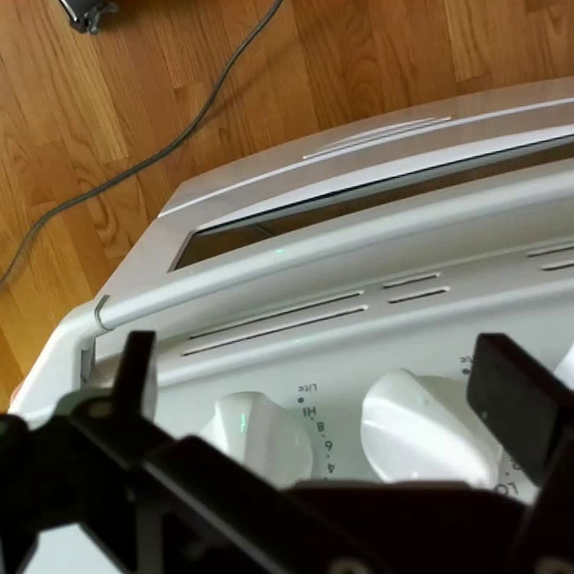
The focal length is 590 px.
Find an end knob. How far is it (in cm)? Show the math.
Position in the image: (264, 434)
Edge pixels: (215, 403), (313, 469)
Span in the image = sqrt((313 - 215)**2 + (469 - 403)**2) = 118 px
Actual span ~ 4.7 cm
Distance = focal length * actual span / span in the image = 590 * 4.7 / 118 = 23.5 cm
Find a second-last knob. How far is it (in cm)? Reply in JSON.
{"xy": [427, 431], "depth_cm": 21.0}
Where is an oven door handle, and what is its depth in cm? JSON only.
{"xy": [403, 232], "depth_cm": 29.2}
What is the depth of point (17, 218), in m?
1.20
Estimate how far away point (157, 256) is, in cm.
58.1
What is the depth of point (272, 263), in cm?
30.8
